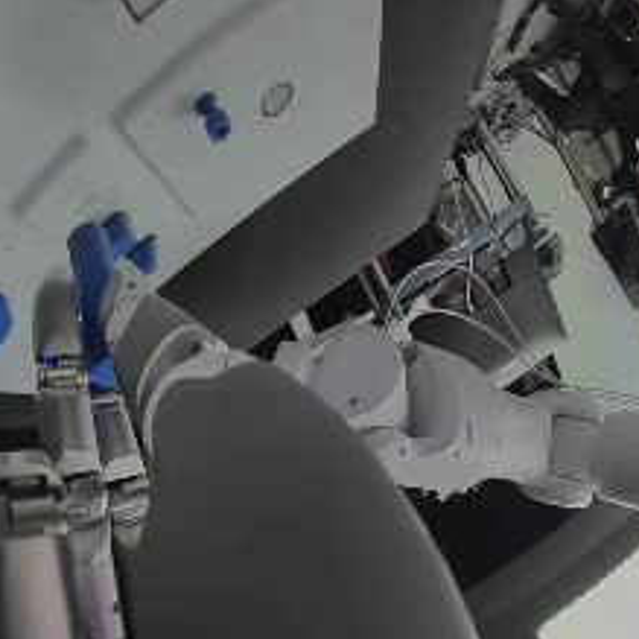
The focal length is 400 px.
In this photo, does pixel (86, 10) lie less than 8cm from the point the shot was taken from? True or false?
False
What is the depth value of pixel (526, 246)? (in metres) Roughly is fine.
1.56m
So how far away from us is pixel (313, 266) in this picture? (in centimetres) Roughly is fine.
55cm
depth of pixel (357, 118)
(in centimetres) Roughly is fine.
31cm
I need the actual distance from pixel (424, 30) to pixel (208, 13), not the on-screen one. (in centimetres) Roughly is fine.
18cm
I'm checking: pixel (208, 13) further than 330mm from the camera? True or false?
False
